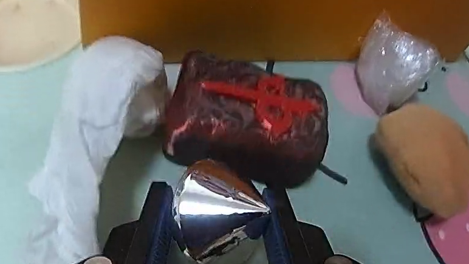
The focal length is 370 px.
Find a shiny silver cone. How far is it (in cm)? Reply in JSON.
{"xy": [211, 232], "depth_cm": 10.0}
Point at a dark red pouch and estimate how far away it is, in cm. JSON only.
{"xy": [247, 113], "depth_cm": 12.4}
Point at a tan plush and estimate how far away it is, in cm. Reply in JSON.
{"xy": [429, 156], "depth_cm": 13.6}
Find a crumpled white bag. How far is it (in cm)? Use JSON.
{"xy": [95, 107], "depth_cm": 10.7}
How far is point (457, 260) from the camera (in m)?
0.135
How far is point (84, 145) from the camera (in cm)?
10.4
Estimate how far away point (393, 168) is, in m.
0.140
